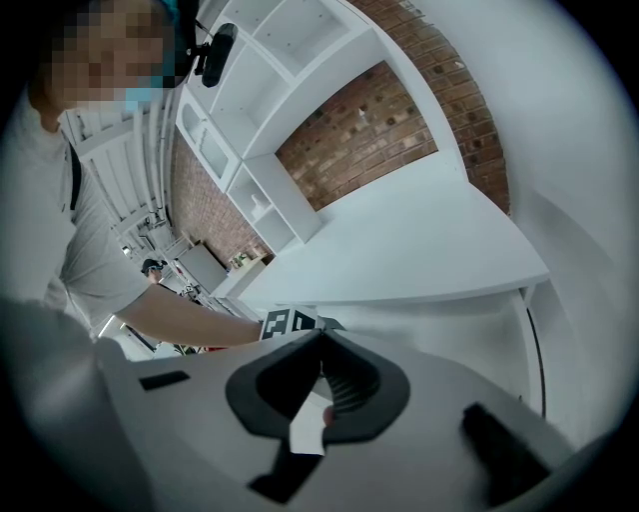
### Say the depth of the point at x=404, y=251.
29.0 centimetres

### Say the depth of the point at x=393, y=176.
58.4 centimetres

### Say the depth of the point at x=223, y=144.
56.2 centimetres

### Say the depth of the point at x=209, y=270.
232.6 centimetres

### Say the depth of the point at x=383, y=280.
27.0 centimetres

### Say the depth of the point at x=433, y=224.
28.6 centimetres

